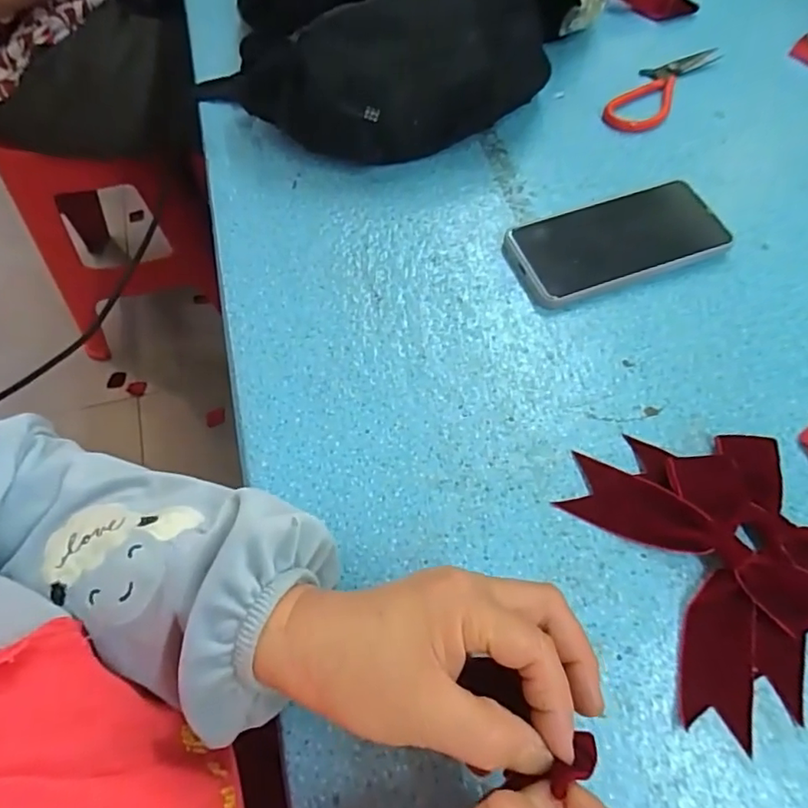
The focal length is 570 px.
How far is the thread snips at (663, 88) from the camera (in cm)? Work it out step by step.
Edges: (625, 133), (709, 48)
Actual size parallel to the image plane ≈ 11.3 cm
Size in the image = √((709 - 625)² + (133 - 48)²) = 120 px
Distance = focal length · actual size / size in the image = 570 · 11.3 / 120 = 53.7 cm
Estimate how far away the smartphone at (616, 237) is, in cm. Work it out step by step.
Edges: (517, 276), (712, 211)
Actual size parallel to the image plane ≈ 15.9 cm
Size in the image = √((712 - 517)² + (276 - 211)²) = 206 px
Distance = focal length · actual size / size in the image = 570 · 15.9 / 206 = 44.0 cm
